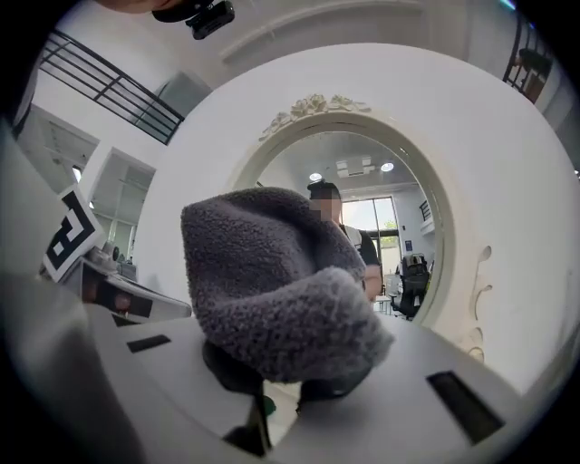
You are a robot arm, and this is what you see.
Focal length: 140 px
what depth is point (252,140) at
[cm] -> The depth is 35.8 centimeters.
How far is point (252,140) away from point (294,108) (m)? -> About 0.150 meters, straight-line.
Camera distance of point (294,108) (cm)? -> That's 30.1 centimeters.
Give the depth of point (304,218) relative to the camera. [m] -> Approximately 0.080 meters.
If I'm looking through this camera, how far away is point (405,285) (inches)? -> The camera is 76.3 inches from point (405,285).
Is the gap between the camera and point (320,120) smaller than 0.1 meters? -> No
